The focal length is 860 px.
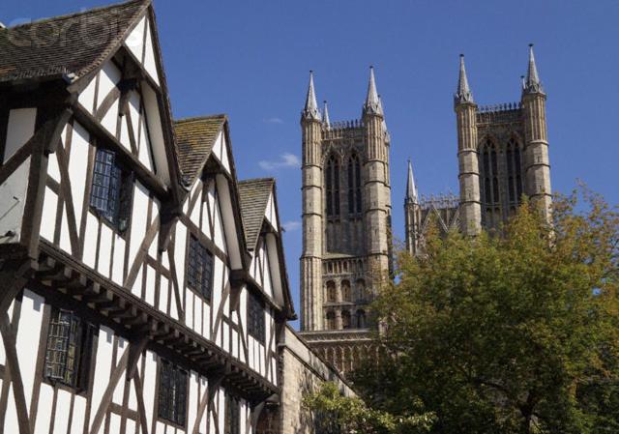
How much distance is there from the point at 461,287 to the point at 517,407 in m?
3.52

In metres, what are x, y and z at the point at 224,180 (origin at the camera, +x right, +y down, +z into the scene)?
(-1.79, -0.78, 18.12)

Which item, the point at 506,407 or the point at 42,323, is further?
the point at 506,407

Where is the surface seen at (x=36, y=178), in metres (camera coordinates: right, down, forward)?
(-3.44, -0.49, 10.78)

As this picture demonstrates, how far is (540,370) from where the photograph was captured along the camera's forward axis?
72.1ft

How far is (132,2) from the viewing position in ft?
46.9

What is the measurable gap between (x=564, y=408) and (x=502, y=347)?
2.13 meters

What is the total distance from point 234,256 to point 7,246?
27.8ft

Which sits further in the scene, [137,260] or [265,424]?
[265,424]

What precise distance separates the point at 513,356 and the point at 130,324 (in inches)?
468

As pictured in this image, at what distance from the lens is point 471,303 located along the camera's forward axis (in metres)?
22.7

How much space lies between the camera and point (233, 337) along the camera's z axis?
58.6ft

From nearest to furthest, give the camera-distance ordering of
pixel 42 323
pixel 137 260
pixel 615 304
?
pixel 42 323
pixel 137 260
pixel 615 304

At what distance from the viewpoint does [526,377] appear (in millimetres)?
22344

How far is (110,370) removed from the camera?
12.9m

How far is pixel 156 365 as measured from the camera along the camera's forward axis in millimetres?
14570

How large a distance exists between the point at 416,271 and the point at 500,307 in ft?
13.3

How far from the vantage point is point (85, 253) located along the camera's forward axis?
12008mm

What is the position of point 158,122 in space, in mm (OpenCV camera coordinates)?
(-2586, -1620, 14641)

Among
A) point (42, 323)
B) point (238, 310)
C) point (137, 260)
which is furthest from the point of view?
point (238, 310)

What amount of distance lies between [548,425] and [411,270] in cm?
629

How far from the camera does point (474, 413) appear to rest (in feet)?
74.1
